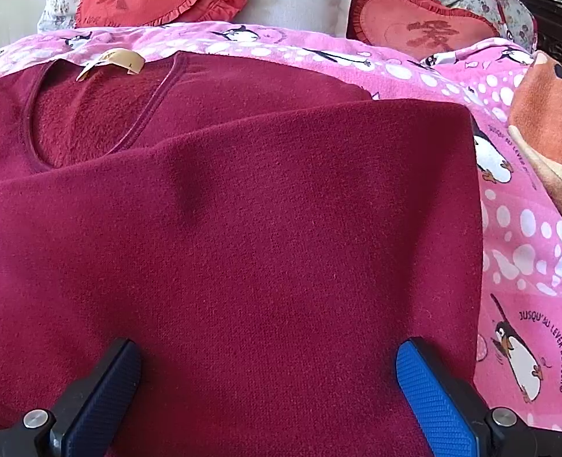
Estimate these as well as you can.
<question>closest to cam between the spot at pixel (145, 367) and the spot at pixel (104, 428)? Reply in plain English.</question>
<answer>Comparing how far the spot at pixel (145, 367) and the spot at pixel (104, 428) are from the camera, the nearer is the spot at pixel (104, 428).</answer>
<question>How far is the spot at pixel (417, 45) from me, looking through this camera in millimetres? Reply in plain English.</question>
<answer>The camera sees the spot at pixel (417, 45) at a depth of 612 mm.</answer>
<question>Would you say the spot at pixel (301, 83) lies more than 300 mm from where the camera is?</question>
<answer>No</answer>
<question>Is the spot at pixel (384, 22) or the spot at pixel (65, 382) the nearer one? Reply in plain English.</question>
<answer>Of the spot at pixel (384, 22) and the spot at pixel (65, 382), the shallower in depth is the spot at pixel (65, 382).</answer>
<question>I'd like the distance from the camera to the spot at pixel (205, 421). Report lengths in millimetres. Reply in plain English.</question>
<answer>The estimated depth of the spot at pixel (205, 421) from the camera is 95 mm.</answer>
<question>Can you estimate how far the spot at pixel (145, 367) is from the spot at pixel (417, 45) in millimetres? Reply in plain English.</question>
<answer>Taking depth into account, the spot at pixel (417, 45) and the spot at pixel (145, 367) are 729 mm apart.</answer>
